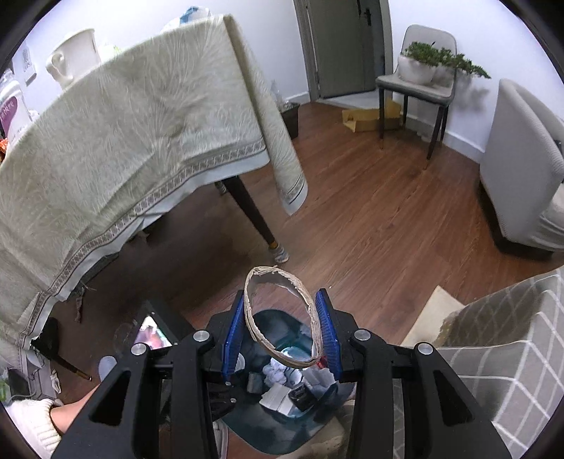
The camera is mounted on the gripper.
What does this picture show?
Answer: A gripper reaches over a dark round container of small items on a wooden floor, in a room with a cloth-covered table, a grey chair holding potted greenery and a light armchair.
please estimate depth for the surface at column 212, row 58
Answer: The surface at column 212, row 58 sits about 8.8in away.
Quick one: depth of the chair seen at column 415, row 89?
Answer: Maybe 27.7in.
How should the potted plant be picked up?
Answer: By its pot, keeping it upright
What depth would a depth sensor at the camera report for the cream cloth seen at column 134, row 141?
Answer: Close to 9.3in.
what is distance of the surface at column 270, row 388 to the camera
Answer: The depth is 18.0in.
